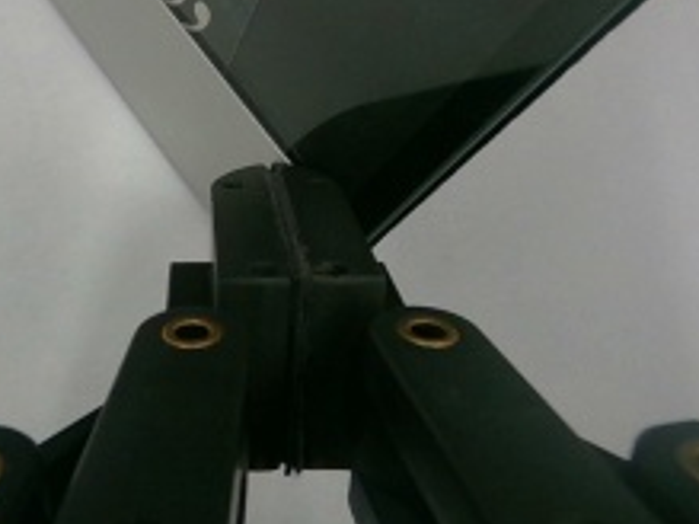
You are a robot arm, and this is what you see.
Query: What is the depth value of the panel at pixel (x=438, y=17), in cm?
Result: It's roughly 7.8 centimeters from the lens.
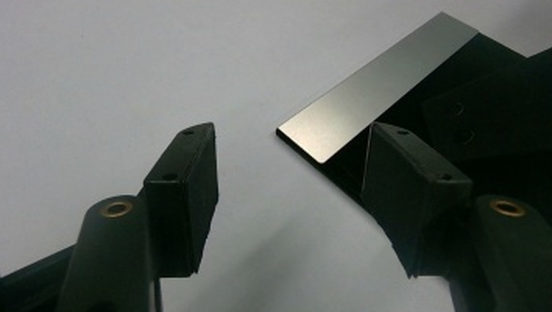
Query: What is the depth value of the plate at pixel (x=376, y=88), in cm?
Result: It's roughly 19.2 centimeters from the lens.
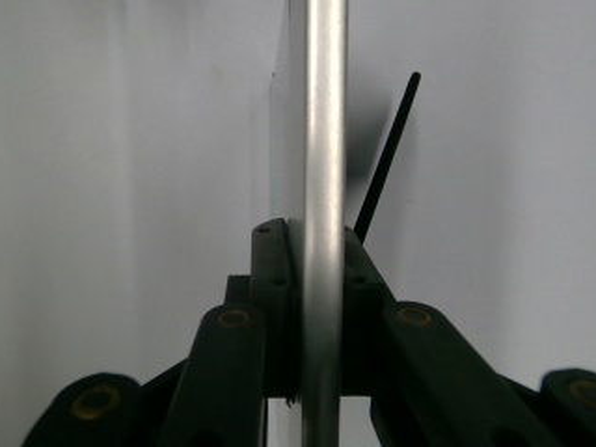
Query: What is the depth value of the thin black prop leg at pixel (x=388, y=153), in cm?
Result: It's roughly 22.0 centimeters from the lens.
